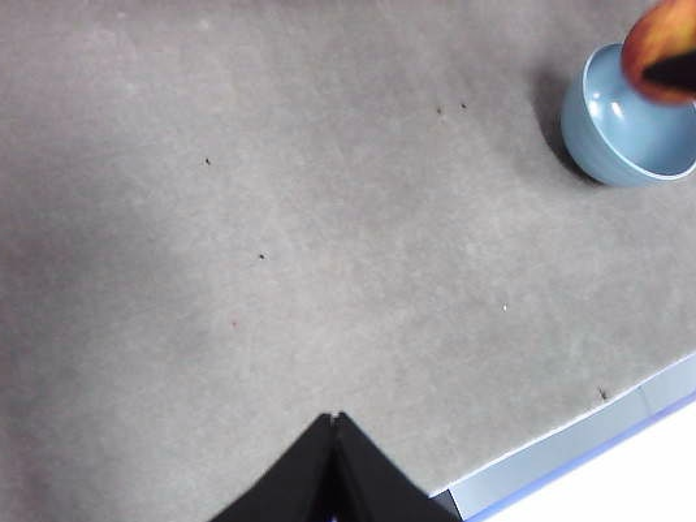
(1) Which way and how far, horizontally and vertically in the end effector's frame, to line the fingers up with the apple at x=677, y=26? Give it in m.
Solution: 0.204m right / 0.108m up
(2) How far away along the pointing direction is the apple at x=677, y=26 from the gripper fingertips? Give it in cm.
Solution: ~28.4cm
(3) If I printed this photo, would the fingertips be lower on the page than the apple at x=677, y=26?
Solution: yes
